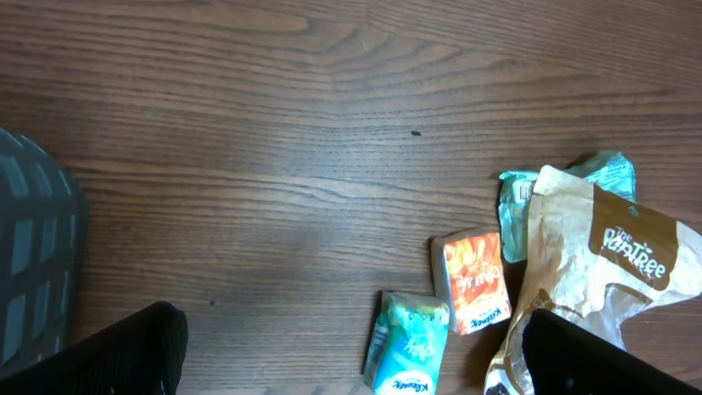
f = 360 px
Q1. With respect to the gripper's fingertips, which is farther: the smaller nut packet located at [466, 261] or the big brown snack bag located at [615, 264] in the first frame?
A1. the big brown snack bag

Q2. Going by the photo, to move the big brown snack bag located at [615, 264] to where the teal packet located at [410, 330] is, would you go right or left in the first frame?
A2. left

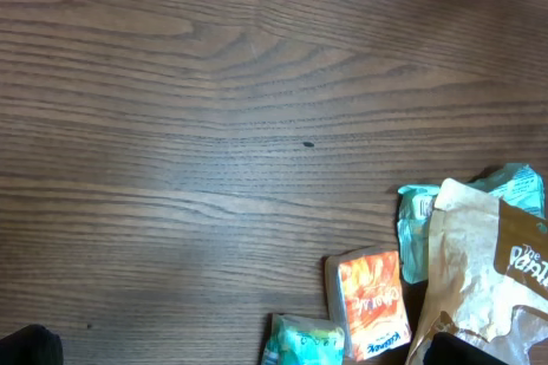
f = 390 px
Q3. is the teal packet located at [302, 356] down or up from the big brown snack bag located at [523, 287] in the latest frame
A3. down

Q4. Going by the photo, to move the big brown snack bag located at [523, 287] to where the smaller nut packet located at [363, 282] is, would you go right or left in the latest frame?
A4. left

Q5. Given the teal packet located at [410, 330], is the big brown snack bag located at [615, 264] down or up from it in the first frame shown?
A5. up

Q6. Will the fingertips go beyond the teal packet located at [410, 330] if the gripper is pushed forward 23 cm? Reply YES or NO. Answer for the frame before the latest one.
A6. YES

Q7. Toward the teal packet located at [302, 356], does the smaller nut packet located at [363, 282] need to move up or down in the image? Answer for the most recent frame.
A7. down

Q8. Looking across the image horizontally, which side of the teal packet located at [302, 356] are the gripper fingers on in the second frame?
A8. left

